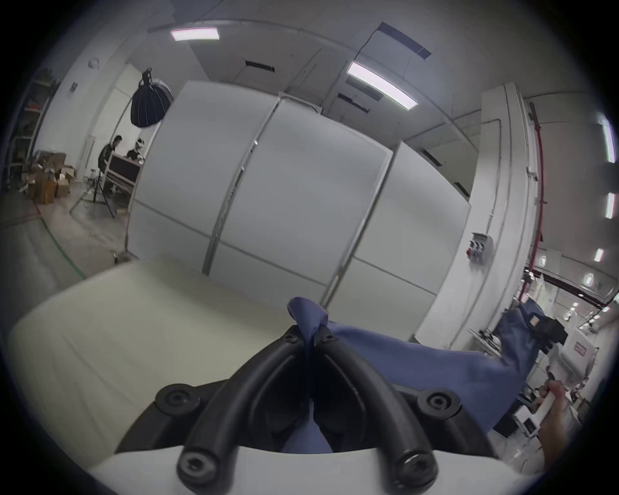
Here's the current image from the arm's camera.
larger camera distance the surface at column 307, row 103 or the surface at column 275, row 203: the surface at column 307, row 103
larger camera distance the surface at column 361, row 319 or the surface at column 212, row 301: the surface at column 361, row 319
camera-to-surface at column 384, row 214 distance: 1.41 meters
